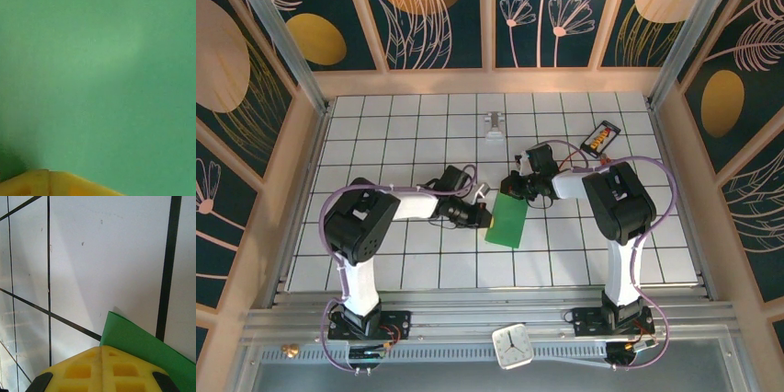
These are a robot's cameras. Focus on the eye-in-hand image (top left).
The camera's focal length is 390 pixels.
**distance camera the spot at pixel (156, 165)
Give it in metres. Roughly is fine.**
I'd estimate 0.14 metres.

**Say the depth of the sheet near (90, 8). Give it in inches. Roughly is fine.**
I'd estimate 4 inches.

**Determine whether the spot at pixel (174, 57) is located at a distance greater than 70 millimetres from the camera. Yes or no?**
yes

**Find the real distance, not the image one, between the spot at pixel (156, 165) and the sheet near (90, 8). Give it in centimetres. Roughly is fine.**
Approximately 7 centimetres.

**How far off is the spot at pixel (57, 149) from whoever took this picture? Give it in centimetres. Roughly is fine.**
Somewhere near 10 centimetres.

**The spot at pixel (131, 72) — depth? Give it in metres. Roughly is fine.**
The spot at pixel (131, 72) sits about 0.12 metres away.

